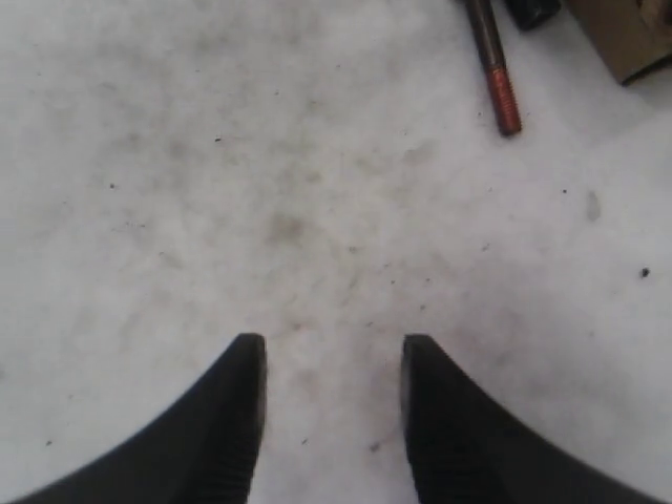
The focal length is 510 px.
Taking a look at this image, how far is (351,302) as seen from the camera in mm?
223

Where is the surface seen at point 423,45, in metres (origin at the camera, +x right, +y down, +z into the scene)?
(0.039, -0.081, 0.229)

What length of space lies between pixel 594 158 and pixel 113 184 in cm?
21.0

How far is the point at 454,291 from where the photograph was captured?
222 mm

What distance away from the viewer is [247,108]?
0.23 metres

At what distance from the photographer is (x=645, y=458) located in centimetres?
21.5

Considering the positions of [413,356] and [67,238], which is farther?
[67,238]

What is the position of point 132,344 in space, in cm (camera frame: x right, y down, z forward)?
(-8.8, 5.0, 22.5)

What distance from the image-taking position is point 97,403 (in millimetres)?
224

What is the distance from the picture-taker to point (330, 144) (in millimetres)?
228

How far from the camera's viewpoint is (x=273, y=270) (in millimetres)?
225

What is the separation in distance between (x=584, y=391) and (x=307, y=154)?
154 mm

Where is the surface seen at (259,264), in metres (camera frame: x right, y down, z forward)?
(-0.033, 0.015, 0.226)

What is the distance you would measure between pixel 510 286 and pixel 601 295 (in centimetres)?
3.7

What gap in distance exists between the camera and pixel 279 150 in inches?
8.99

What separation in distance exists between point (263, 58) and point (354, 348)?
0.13 metres

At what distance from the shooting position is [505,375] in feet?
0.72

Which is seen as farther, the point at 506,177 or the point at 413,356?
the point at 506,177

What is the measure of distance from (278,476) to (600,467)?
0.439ft

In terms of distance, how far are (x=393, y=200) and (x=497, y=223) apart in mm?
46
